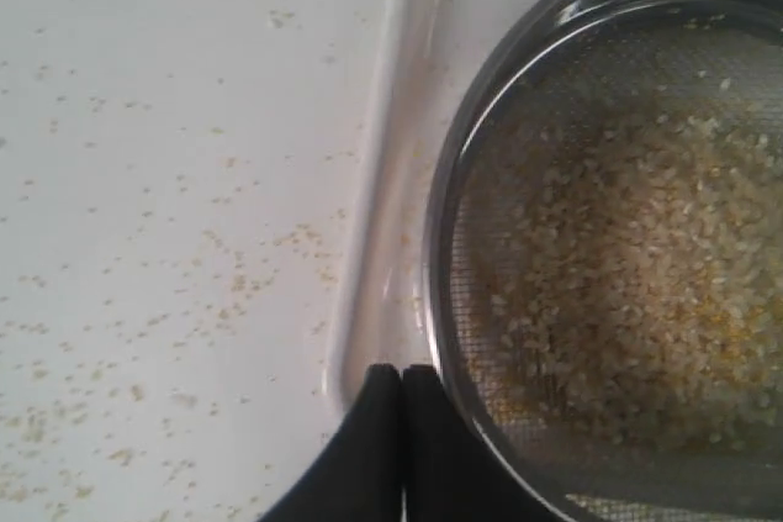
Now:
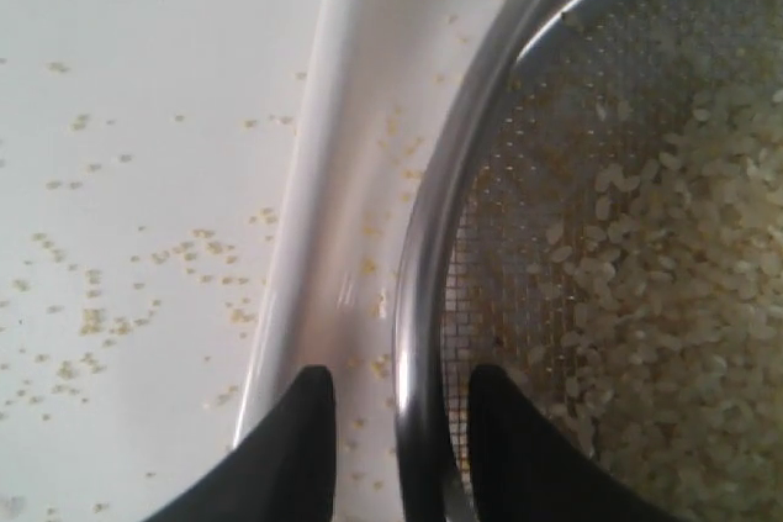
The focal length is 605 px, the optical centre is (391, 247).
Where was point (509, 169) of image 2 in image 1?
[490, 175]
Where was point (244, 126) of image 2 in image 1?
[325, 159]
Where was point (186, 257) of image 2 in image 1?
[293, 241]
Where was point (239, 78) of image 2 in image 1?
[321, 130]
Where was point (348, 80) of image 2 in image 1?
[388, 127]
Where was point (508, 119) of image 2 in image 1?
[487, 144]
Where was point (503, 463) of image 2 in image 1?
on the gripper
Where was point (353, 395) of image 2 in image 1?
[400, 325]
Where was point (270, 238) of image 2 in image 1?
[342, 228]
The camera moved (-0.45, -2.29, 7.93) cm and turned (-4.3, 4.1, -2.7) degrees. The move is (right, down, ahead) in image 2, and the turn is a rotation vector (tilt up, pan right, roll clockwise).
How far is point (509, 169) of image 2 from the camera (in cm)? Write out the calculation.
Same point in image 1: (490, 175)
Lens distortion: small
With the camera's turn undone = (490, 175) rotated by (4.3, -4.1, 2.7) degrees = (451, 133)
Parallax in x = 451 - 509 = -58 px
Pixels from centre = 451 - 391 = 60 px
Depth = (focal length × move right - pixels from centre × move ahead) / parallax = (605 × (-0.45) - 60 × 7.93) / (-58) = (-272.25 - 475.8) / (-58) = -748.05 / (-58) = 12.9 cm
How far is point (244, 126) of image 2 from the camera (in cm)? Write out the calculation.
Same point in image 1: (325, 159)
Lens distortion: small
With the camera's turn undone = (325, 159) rotated by (4.3, -4.1, 2.7) degrees = (285, 107)
Parallax in x = 285 - 244 = 41 px
Pixels from centre = 285 - 391 = -106 px
Depth = (focal length × move right - pixels from centre × move ahead) / parallax = (605 × (-0.45) - (-106) × 7.93) / 41 = (-272.25 - (-840.58)) / 41 = 568.33 / 41 = 13.9 cm
